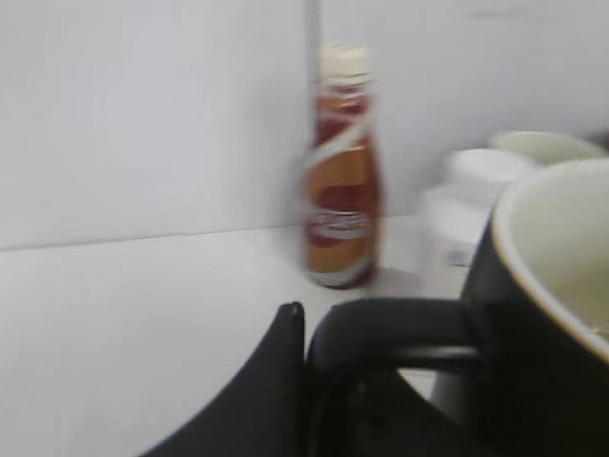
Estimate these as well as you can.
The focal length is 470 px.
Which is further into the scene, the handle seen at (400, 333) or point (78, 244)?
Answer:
Point (78, 244).
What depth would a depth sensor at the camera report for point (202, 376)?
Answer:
26.2 cm.
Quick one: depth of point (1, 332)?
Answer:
28.9 cm.
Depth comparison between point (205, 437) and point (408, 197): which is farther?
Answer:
Point (408, 197).
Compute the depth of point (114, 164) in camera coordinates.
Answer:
34.3 cm.
